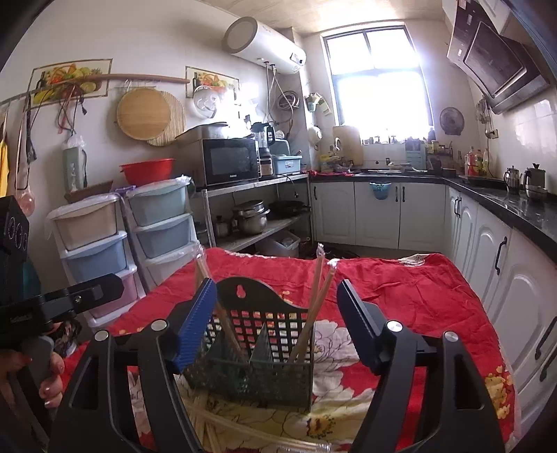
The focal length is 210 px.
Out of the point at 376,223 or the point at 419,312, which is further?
the point at 376,223

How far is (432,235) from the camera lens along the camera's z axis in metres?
1.466

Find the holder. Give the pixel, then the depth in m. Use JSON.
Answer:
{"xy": [254, 352], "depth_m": 0.195}

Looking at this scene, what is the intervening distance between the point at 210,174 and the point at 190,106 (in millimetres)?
682

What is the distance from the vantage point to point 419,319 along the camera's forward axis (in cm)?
29.5

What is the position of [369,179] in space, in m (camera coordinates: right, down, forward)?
(0.785, -0.422, 1.645)

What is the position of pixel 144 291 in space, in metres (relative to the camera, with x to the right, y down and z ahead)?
(-0.661, 0.313, 0.894)

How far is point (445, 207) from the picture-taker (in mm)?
1333

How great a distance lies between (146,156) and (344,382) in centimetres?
138.2

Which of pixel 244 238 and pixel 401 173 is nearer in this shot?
pixel 244 238

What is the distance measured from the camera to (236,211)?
1.416 m

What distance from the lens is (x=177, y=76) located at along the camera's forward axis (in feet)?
3.674

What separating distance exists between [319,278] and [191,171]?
1.090 metres

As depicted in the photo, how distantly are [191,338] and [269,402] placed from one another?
21.6cm

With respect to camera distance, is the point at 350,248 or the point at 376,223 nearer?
the point at 376,223

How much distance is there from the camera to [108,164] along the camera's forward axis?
87.4 centimetres

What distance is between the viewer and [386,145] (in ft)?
6.383

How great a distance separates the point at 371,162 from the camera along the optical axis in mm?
2099
